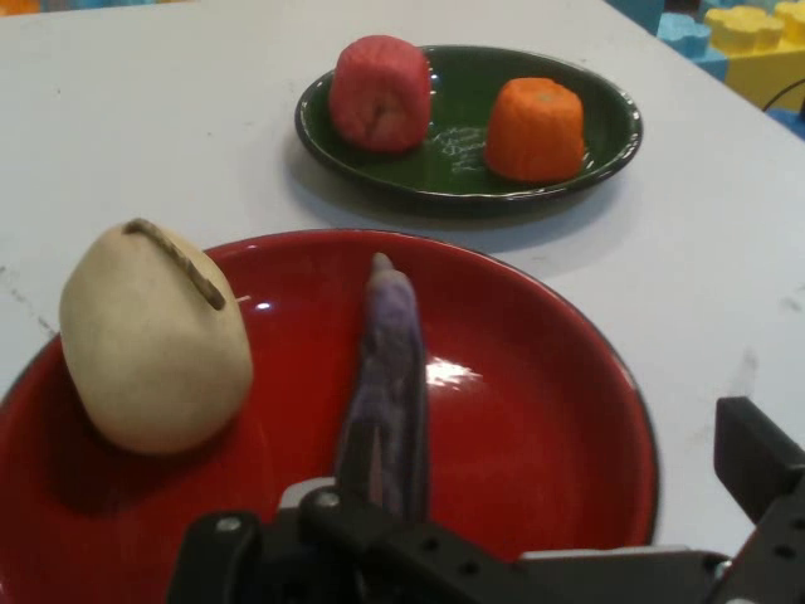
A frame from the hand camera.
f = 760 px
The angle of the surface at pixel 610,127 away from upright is 42°.
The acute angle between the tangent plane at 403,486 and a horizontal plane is 6°.
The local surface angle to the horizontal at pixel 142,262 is 35°.
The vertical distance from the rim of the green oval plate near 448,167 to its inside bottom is 0.031 m.
